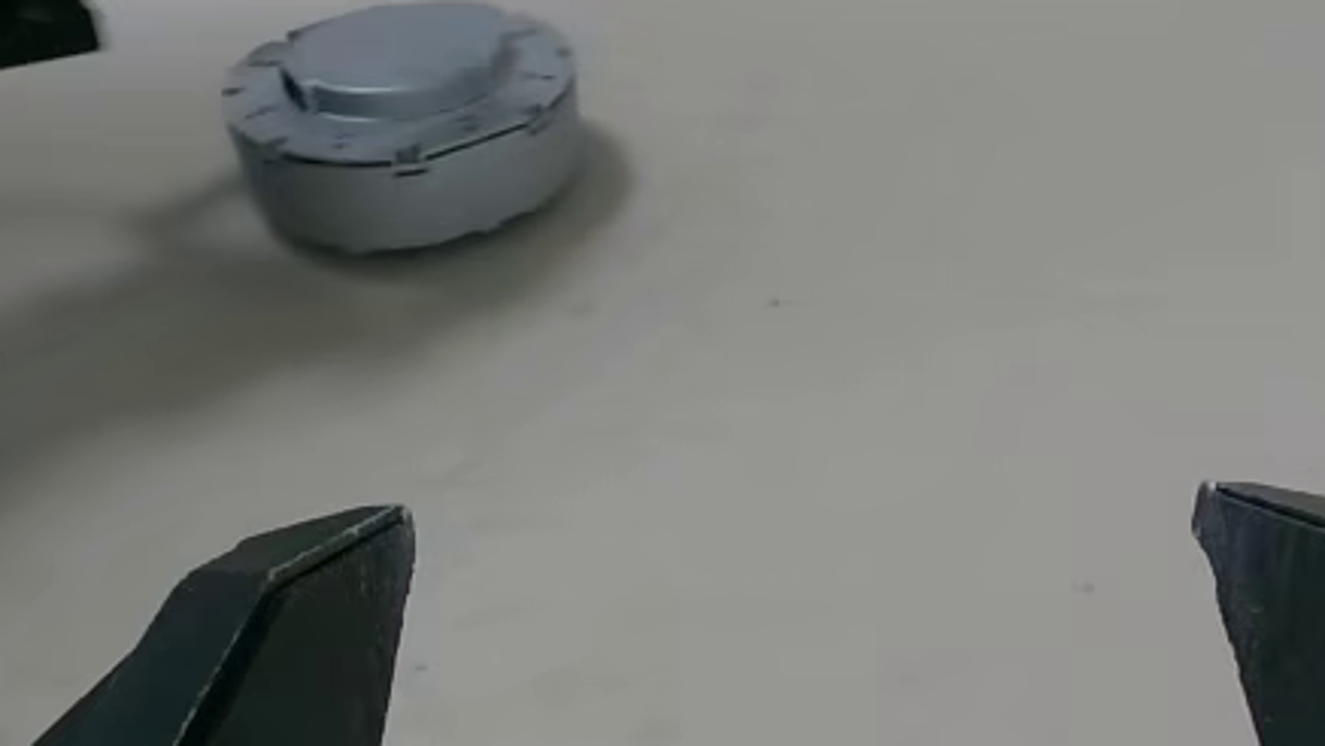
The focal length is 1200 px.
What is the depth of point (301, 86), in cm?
28.9
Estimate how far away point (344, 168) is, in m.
0.281
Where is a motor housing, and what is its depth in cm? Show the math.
Location: (407, 122)
Endpoints: (234, 152), (577, 103)
Span in the image = sqrt((577 - 234)**2 + (152 - 103)**2) = 346 px
Physical span ~ 8.5 cm
Distance from the camera = focal length * physical span / span in the image = 1200 * 8.5 / 346 = 29.5 cm
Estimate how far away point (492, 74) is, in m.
0.294
